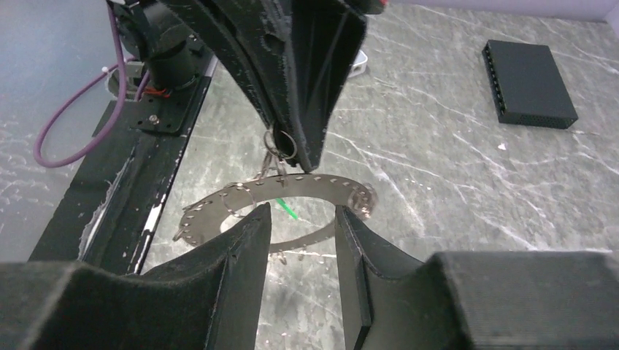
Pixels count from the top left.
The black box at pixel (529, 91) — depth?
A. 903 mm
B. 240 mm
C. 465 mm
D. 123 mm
C.
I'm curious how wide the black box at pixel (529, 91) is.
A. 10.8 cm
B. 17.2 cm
A.
